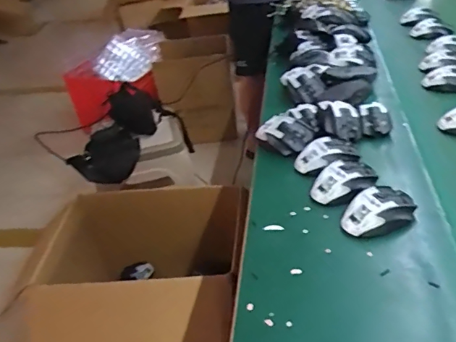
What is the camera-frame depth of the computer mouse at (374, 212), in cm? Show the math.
Opposite edges: (340, 228), (414, 201)
Actual span across the view ≈ 11.8 cm
Span in pixels = √((414 − 340)² + (228 − 201)²) = 79 px
Focal length ≈ 460 px
Depth = focal length × actual span ÷ span in pixels = 460 × 11.8 ÷ 79 = 68.7 cm
